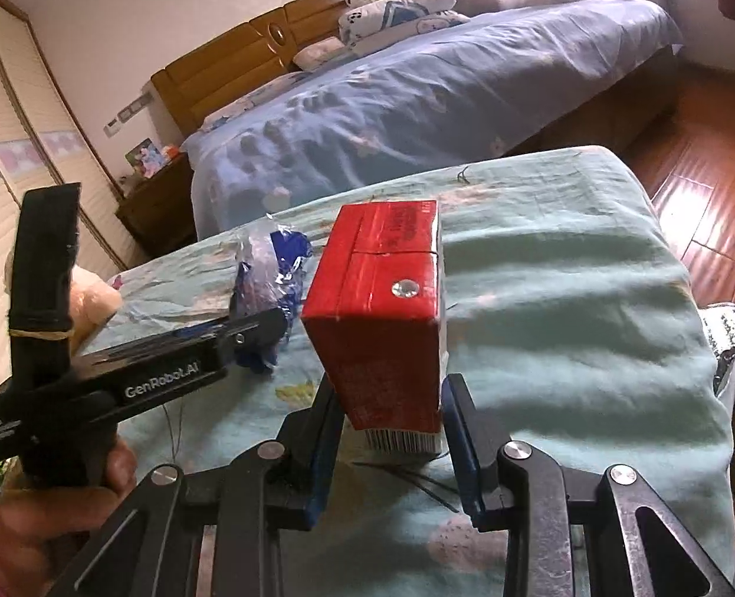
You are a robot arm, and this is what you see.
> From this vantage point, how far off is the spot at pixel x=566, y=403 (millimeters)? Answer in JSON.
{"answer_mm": 123}
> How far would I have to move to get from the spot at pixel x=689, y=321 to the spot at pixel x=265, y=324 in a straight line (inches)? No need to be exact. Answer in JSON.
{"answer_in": 9}
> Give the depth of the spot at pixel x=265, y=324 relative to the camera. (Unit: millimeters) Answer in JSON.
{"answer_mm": 206}
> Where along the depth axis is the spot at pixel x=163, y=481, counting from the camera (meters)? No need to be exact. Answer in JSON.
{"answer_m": 0.07}
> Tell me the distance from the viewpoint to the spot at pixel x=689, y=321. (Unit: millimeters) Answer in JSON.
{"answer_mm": 114}
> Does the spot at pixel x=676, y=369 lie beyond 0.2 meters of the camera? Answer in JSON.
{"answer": false}
